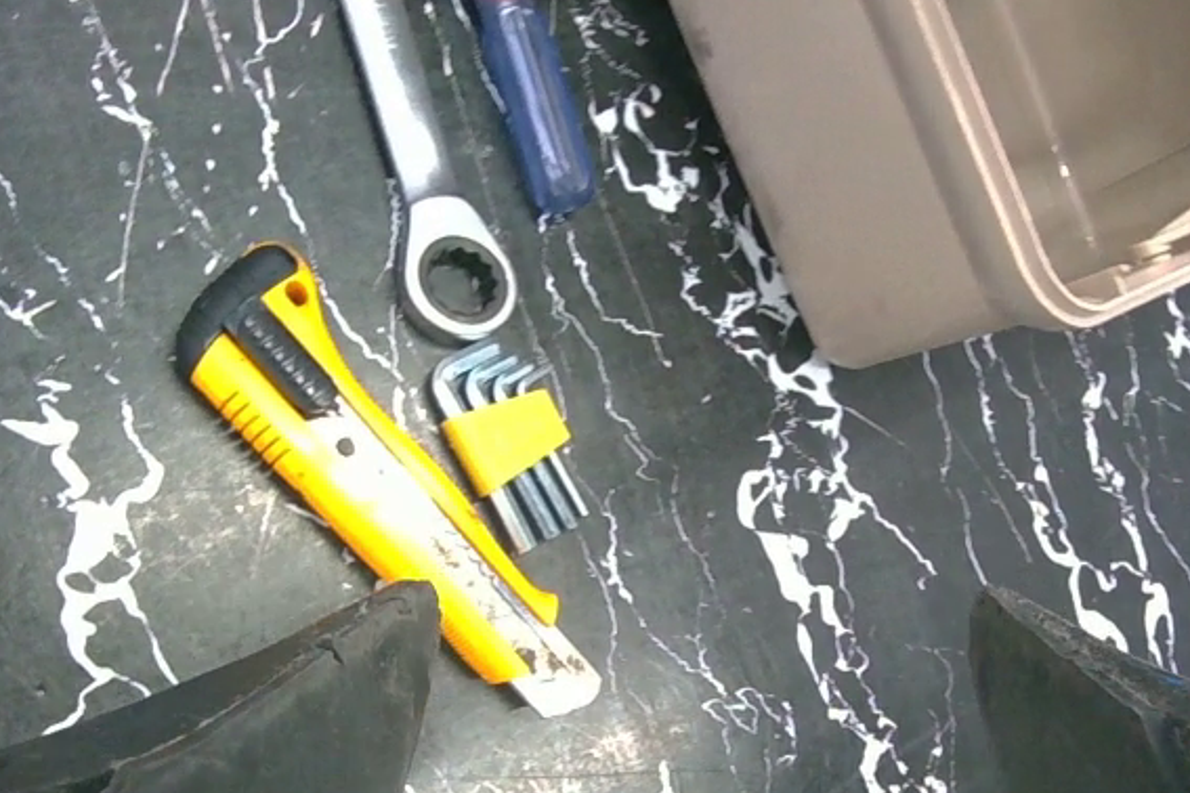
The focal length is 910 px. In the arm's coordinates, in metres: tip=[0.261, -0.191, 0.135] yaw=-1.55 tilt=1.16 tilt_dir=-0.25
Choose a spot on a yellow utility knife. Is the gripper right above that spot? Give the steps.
Yellow utility knife: at (257, 357)
Where the gripper would land: (487, 635)
Offset right in the image: about -0.062 m
Offset up in the image: about 0.064 m
Image right, in the arm's axes = (cos(yaw), sin(yaw)) = (cos(-1.55), sin(-1.55)) = (0.021, -1.000)
Image up, in the arm's axes = (-sin(yaw), cos(yaw)) = (1.000, 0.021)
Move = offset right * image right + offset up * image up = -0.062 * (0.021, -1.000) + 0.064 * (1.000, 0.021) = (0.063, 0.063) m
Target = tip + move = (0.261, -0.191) + (0.063, 0.063) = (0.324, -0.128) m
Distance to move = sqrt(0.063^2 + 0.063^2) = 0.089 m
Lined up (within 0.02 m)? 0.089 >= 0.02, so no
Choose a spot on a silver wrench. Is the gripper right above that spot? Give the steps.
Silver wrench: at (454, 273)
Where the gripper would land: (487, 635)
Offset right in the image: about -0.012 m
Offset up in the image: about 0.104 m
Image right, in the arm's axes = (cos(yaw), sin(yaw)) = (cos(-1.55), sin(-1.55)) = (0.021, -1.000)
Image up, in the arm's axes = (-sin(yaw), cos(yaw)) = (1.000, 0.021)
Move = offset right * image right + offset up * image up = -0.012 * (0.021, -1.000) + 0.104 * (1.000, 0.021) = (0.104, 0.014) m
Target = tip + move = (0.261, -0.191) + (0.104, 0.014) = (0.365, -0.177) m
Distance to move = sqrt(0.104^2 + 0.014^2) = 0.105 m
Lined up (within 0.02 m)? 0.105 >= 0.02, so no
